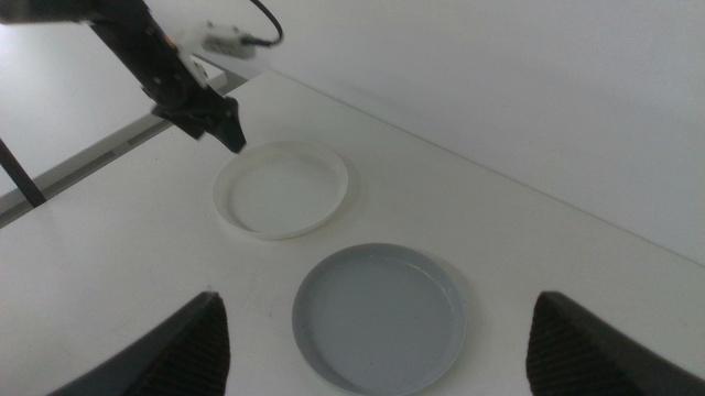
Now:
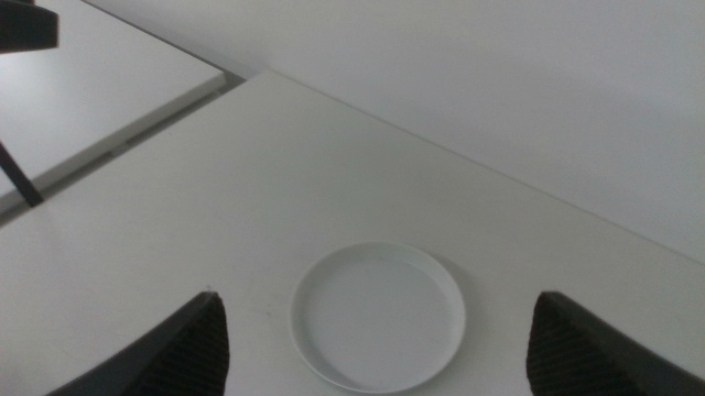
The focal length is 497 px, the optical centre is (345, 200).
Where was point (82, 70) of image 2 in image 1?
[83, 70]
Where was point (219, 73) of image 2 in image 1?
[221, 73]
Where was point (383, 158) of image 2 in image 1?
[385, 159]
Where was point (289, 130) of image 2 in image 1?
[290, 130]
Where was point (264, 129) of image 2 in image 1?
[266, 129]
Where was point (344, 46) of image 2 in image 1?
[346, 47]
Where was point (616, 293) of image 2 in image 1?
[616, 295]
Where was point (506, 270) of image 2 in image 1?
[507, 271]
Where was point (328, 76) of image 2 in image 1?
[330, 76]
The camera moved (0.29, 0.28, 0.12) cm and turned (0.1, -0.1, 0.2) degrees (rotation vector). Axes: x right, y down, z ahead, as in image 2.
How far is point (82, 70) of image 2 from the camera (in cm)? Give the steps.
Same point in image 1: (83, 70)
Lens distortion: small
Corrected for the turn = (83, 70) rotated by (-0.1, 0.1, -0.2) degrees = (84, 72)
Disparity in x = 84 − 82 = 2 px, too small to triangulate
Estimated depth ≈ 94.7 cm
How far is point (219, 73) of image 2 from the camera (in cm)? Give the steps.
Same point in image 1: (221, 73)
Lens distortion: small
Corrected for the turn = (221, 73) rotated by (-0.1, 0.1, -0.2) degrees = (222, 74)
Disparity in x = 222 − 219 = 3 px, too small to triangulate
Estimated depth ≈ 92.4 cm
